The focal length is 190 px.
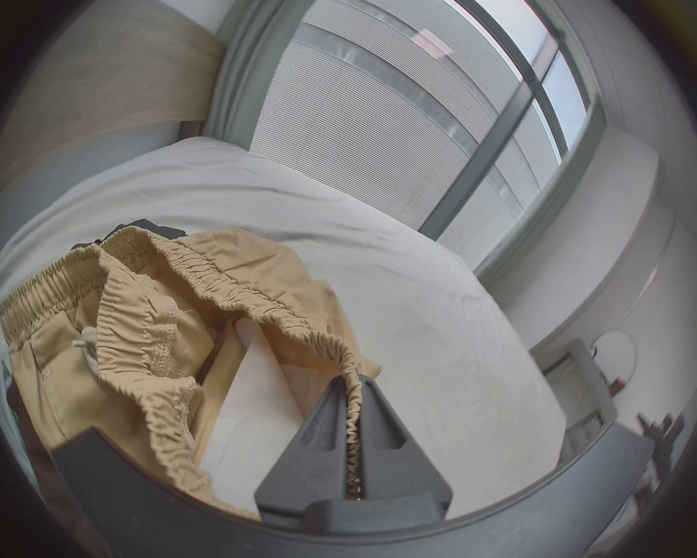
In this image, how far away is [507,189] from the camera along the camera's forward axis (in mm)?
1167

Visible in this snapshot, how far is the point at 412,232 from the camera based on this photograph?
111.6cm

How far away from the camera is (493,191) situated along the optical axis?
3.854ft

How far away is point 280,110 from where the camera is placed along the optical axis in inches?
29.35

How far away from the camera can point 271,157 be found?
0.893 m

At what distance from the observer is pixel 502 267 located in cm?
154.2

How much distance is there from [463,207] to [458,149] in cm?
42.6

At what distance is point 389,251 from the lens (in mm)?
632

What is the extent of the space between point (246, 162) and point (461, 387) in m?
0.974

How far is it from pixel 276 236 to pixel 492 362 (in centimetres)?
68.4

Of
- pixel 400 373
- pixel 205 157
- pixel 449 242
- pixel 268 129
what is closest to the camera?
pixel 400 373

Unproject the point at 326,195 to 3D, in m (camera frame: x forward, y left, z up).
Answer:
(0.771, 0.095, 0.364)

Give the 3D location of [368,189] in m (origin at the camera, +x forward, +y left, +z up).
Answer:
(1.146, -0.129, 0.586)

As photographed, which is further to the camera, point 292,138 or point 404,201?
point 404,201

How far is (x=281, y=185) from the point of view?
23.57 inches

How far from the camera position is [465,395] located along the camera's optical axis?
308 mm

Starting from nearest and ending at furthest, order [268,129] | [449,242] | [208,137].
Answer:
[208,137] < [268,129] < [449,242]

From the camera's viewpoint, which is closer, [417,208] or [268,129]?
[268,129]

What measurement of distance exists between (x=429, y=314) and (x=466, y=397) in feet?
0.715

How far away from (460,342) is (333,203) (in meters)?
0.647

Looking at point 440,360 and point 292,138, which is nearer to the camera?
point 440,360

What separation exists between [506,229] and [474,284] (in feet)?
3.077

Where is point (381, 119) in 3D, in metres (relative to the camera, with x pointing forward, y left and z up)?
(0.874, -0.190, 0.919)
